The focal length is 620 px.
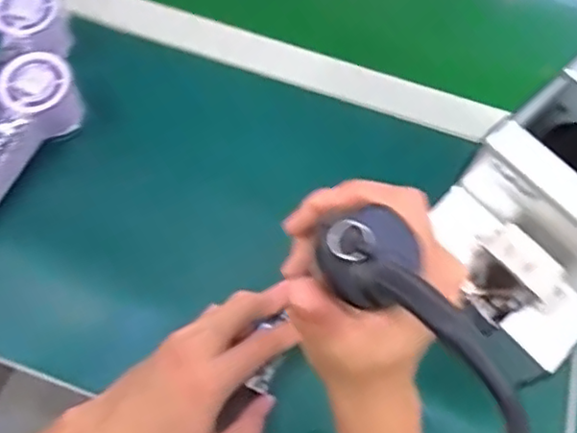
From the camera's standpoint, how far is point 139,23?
628mm

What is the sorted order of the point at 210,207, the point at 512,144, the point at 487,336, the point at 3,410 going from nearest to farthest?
the point at 512,144, the point at 487,336, the point at 210,207, the point at 3,410

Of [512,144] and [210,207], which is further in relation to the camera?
[210,207]

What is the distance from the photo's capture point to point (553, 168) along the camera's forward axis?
0.377 m

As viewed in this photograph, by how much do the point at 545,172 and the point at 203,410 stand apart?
0.838 feet

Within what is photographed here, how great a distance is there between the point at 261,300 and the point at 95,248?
0.814ft

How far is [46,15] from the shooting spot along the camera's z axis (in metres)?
0.522

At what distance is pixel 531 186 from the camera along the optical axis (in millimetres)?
381

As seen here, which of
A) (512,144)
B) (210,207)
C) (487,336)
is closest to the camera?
(512,144)

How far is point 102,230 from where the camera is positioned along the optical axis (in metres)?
0.600

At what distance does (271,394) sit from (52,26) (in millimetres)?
355

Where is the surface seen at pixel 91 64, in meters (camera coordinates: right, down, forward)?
(-0.178, -0.137, 0.551)

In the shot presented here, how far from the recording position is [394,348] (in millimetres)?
277

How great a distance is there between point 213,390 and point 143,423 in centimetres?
4.7

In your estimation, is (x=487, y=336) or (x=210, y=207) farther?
(x=210, y=207)

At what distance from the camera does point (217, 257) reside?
2.118 ft

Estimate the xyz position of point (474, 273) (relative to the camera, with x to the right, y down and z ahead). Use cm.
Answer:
(12.3, 3.6, 41.8)

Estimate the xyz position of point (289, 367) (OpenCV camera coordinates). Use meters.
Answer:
(0.001, 0.103, 0.451)

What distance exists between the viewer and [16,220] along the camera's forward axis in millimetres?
559

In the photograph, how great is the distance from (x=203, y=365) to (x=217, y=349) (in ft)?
0.042

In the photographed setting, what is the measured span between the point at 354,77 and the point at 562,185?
0.264m

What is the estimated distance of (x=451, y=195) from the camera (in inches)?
17.31
